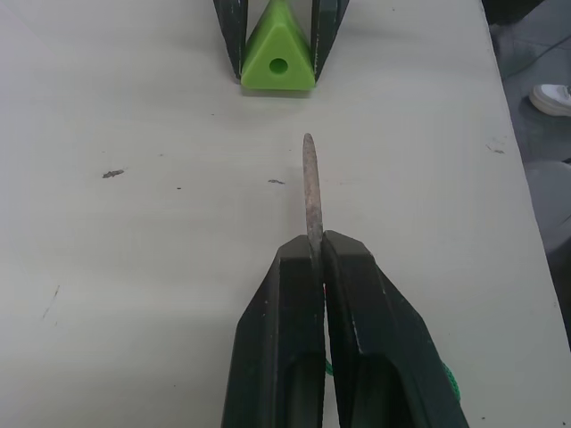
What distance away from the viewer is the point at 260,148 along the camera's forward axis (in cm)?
13.9

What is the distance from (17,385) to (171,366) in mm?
42

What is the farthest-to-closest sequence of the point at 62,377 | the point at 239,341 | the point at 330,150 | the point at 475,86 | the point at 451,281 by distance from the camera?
the point at 475,86
the point at 330,150
the point at 451,281
the point at 62,377
the point at 239,341

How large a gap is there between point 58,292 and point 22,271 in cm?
1.5

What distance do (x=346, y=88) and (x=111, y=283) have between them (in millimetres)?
123

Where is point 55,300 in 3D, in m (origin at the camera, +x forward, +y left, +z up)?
(0.108, 0.071, -0.027)

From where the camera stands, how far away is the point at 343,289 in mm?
70

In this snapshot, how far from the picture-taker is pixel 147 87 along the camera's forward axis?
15.0cm

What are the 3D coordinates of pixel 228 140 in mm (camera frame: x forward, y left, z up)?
(140, 23, 29)

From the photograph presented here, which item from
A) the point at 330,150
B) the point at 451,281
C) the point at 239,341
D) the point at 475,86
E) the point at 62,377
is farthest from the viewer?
the point at 475,86

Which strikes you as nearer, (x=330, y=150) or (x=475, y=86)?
(x=330, y=150)

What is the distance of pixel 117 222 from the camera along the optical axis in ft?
0.396

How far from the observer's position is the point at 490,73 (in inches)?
6.68

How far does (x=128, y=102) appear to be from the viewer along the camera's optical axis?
0.146 meters

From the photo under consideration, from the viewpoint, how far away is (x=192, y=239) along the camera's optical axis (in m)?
0.120

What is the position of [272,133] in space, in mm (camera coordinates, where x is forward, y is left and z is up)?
(143, 6, 32)

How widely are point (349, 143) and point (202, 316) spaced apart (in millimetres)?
87

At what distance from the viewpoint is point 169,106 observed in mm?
146

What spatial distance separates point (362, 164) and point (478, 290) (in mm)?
61

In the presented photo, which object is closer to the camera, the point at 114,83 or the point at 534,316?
the point at 534,316

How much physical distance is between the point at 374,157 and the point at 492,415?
94mm

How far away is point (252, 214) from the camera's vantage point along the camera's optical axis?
0.411 ft

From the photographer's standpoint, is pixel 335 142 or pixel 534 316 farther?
pixel 335 142
